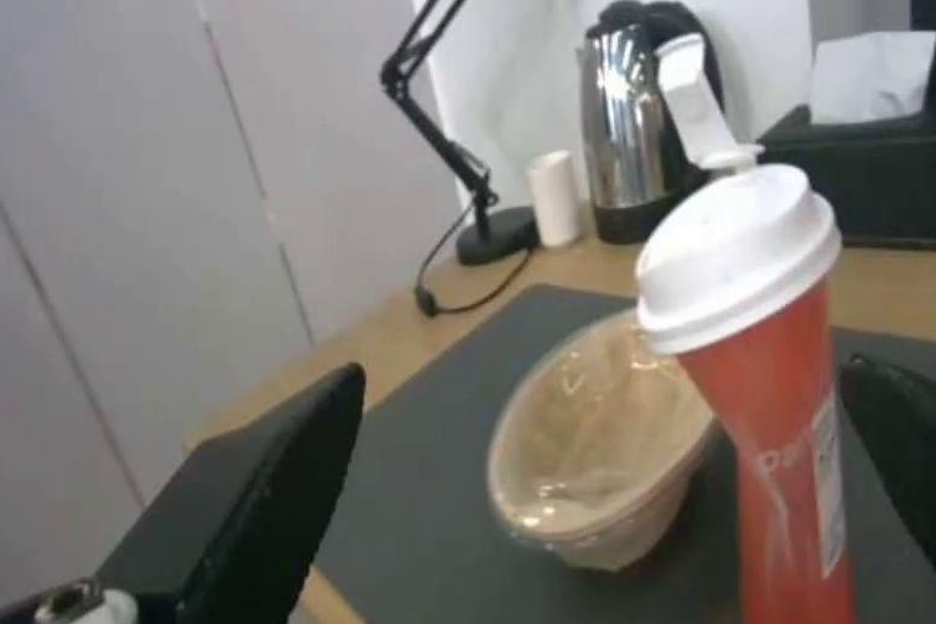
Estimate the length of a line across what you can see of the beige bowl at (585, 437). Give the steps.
True span ≈ 14.1 cm
Edge pixels: (529, 373), (666, 529)
Apparent span = √((666 − 529)² + (529 − 373)²) = 208 px
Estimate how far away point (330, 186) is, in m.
1.313
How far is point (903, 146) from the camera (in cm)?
58.3
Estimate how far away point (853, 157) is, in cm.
61.7
